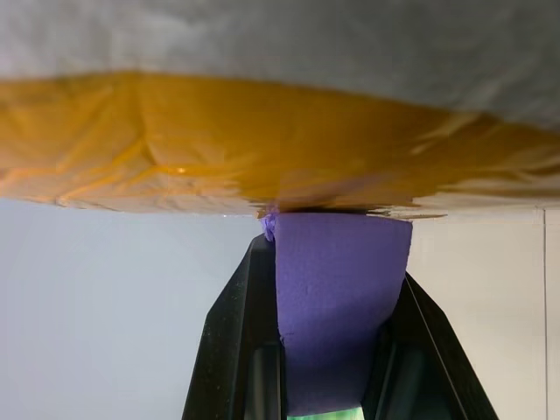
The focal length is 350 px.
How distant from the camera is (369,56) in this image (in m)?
0.045

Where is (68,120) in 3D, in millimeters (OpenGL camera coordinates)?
(-31, 13, -50)

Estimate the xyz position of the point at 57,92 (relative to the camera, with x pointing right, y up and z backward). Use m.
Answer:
(-0.030, 0.016, -0.046)

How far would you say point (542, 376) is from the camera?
10.22 inches

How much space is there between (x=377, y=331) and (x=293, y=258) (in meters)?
0.023

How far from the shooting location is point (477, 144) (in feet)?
0.181

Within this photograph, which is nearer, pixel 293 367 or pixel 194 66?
pixel 194 66

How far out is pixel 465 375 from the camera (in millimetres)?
62

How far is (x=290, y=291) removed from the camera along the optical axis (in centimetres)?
6.3

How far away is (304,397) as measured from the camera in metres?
0.067

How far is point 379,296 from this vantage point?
0.065 m

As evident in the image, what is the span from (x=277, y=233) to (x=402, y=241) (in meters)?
0.023

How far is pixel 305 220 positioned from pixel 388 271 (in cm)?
1.9

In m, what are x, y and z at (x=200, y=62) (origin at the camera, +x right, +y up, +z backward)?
(-0.010, 0.019, -0.044)

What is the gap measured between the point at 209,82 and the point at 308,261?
0.112 ft

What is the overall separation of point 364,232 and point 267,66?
0.108 ft

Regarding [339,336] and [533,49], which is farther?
[339,336]

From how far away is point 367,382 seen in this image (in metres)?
0.070

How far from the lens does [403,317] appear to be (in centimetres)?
6.6

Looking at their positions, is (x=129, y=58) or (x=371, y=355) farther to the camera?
(x=371, y=355)
